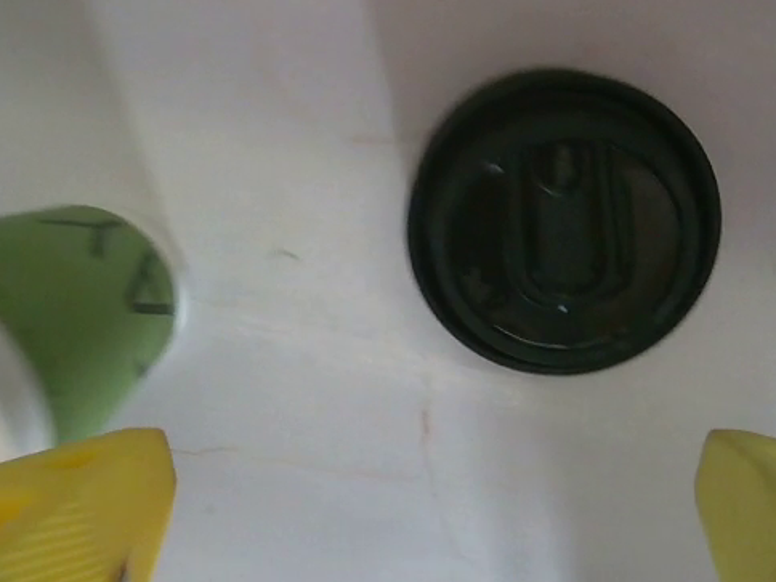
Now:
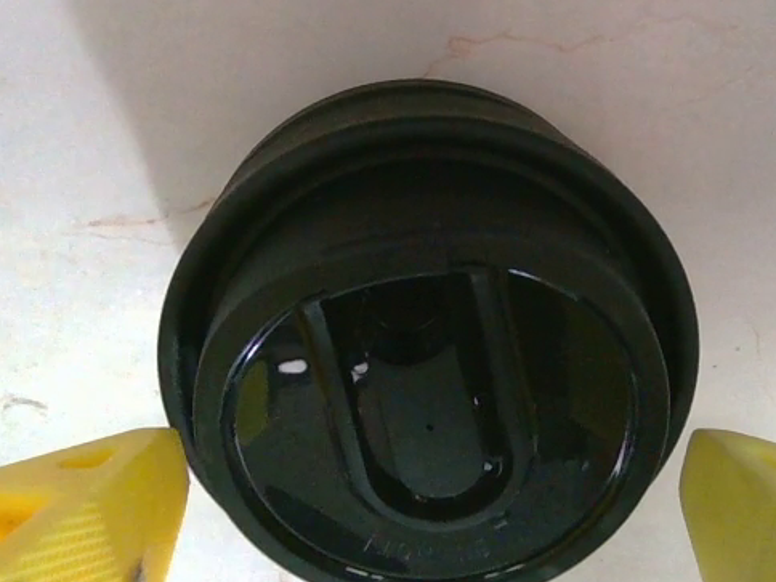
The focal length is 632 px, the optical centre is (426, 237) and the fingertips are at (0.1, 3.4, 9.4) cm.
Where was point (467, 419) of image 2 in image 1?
[587, 242]
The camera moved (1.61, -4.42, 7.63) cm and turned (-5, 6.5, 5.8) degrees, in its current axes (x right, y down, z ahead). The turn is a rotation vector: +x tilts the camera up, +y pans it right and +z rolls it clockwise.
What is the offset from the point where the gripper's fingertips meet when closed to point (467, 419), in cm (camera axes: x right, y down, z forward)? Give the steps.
Match in image 1: (587, 242)
Lens distortion: small
Corrected for the turn = (587, 242) rotated by (5, -6.5, -5.8) degrees = (510, 175)
Parallax in y = 175 - 419 = -244 px
Pixels from centre = 175 - 237 = -62 px
Depth = (focal length × move down - pixels from centre × move ahead) / parallax = (632 × (-4.42) - (-62) × 7.63) / (-244) = (-2793.44 - (-473.06)) / (-244) = -2320.38 / (-244) = 9.5 cm
Right of the camera = (x - centre x) × depth / focal length = (467 - 426) × 9.5 / 632 = 0.6 cm
Down from the camera = (y - centre y) × depth / focal length = (419 - 237) × 9.5 / 632 = 2.7 cm
Offset = (right, down, depth) - fingertips = (0.6, 2.7, 9.5) - (0.1, 3.4, 9.4) = (0.5, -0.7, 0.1) cm
Is that point where the fingertips would close? yes
